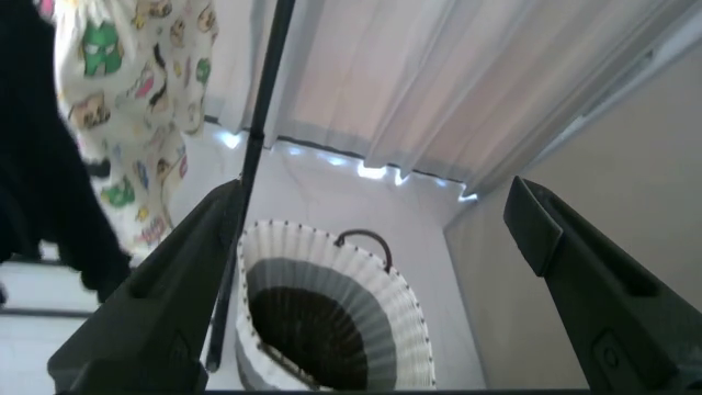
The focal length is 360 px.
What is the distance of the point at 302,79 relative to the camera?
1.372 meters

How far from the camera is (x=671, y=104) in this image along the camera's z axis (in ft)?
3.084

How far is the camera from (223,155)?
145.8 centimetres

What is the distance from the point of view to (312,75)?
4.492 feet

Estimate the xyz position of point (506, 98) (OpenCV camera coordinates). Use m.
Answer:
(0.650, -0.409, 1.469)

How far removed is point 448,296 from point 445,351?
0.724 feet

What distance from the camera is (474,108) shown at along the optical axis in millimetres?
1500

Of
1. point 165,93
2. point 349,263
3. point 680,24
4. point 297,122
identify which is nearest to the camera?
point 165,93

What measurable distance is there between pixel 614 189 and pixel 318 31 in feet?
3.465

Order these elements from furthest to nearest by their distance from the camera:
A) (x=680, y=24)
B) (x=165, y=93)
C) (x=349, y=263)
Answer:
(x=680, y=24)
(x=349, y=263)
(x=165, y=93)

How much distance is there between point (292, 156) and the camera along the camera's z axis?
1.552 metres

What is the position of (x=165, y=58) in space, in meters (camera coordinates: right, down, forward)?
(-0.244, -0.184, 0.471)

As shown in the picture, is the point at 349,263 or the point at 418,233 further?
the point at 418,233

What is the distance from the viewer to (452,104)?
141.9 cm

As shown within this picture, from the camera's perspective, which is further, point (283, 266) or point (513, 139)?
point (513, 139)

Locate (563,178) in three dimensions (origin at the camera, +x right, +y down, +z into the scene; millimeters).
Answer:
(710, -63, 1174)

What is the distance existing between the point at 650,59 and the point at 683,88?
271 millimetres

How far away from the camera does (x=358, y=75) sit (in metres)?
1.376

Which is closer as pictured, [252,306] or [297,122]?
[252,306]

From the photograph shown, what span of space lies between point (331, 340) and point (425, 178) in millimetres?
977

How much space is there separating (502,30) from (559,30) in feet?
0.716

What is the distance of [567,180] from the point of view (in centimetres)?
115.7

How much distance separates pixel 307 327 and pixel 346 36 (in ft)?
3.236
